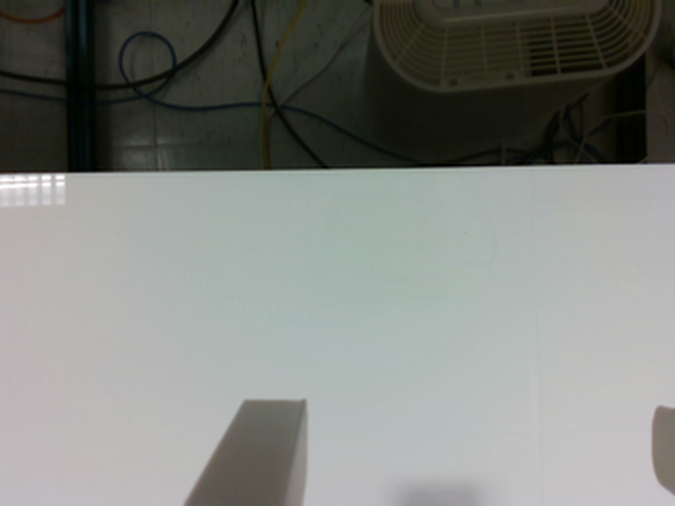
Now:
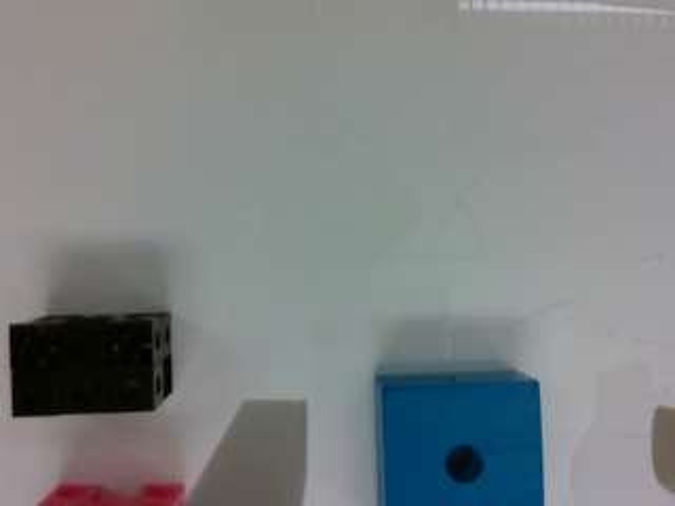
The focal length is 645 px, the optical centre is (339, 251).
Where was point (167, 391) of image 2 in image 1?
out of view
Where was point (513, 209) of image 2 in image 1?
out of view
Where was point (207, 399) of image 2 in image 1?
out of view
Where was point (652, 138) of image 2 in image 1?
out of view
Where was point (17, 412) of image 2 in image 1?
out of view
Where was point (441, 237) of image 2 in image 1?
out of view
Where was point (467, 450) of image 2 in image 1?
out of view
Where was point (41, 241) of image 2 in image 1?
[387, 484]
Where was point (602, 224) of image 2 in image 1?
out of view
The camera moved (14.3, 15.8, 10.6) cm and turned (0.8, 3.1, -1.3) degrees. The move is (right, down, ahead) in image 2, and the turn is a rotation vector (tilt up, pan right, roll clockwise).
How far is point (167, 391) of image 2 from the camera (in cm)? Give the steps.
Match in image 1: out of view, so can't triangulate
Depth: about 29.7 cm
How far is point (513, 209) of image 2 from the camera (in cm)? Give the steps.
Match in image 1: out of view, so can't triangulate
Depth: about 31.5 cm
